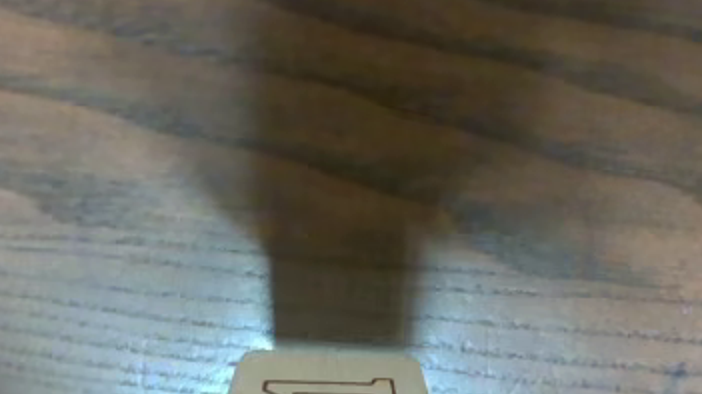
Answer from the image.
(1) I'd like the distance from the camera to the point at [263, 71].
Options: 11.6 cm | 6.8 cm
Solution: 11.6 cm
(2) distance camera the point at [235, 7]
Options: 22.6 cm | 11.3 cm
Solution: 11.3 cm
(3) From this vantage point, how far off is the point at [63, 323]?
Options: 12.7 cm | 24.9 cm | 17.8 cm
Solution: 12.7 cm
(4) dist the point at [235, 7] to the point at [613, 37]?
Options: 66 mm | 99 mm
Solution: 66 mm
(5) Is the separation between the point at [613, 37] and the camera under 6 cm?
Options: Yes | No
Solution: No
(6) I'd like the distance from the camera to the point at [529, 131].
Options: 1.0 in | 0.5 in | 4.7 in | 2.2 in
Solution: 4.7 in
